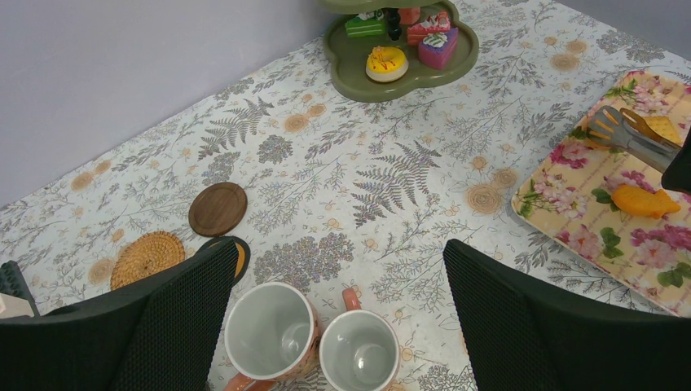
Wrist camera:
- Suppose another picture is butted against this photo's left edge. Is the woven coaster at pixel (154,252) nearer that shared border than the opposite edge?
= yes
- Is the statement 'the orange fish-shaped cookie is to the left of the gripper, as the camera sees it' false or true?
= false
